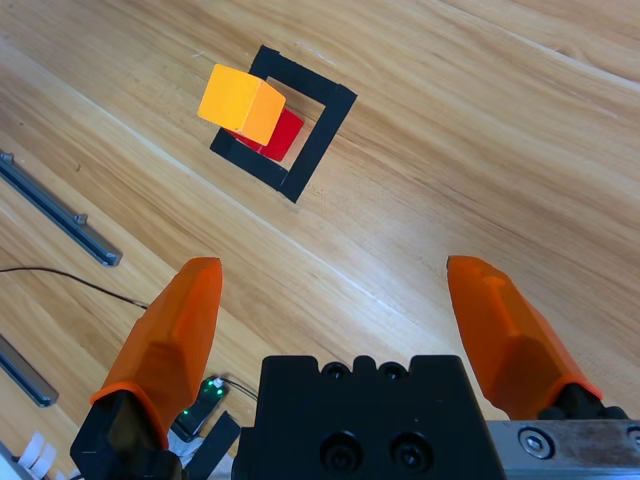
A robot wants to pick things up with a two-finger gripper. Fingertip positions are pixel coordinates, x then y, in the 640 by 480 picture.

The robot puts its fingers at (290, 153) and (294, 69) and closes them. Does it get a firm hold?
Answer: No

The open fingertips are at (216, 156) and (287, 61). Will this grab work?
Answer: Yes

